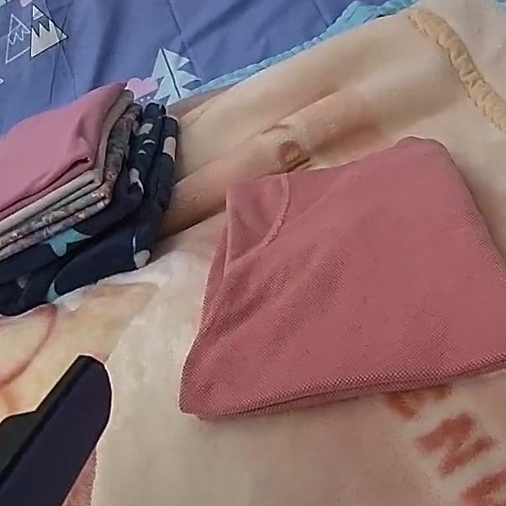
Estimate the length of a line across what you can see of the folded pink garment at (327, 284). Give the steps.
Actual size ≈ 19.5 cm
Edge pixels: (200, 316), (495, 244)
Size in pixels = √((495 - 200)² + (316 - 244)²) = 304 px
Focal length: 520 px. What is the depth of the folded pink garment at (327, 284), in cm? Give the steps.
Distance = focal length · actual size / size in pixels = 520 · 19.5 / 304 = 33.4 cm
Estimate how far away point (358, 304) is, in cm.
30.3
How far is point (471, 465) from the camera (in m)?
0.214
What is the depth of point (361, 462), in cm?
23.4
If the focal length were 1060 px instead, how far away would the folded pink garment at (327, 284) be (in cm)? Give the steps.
Distance = focal length · actual size / size in pixels = 1060 · 19.5 / 304 = 68.0 cm
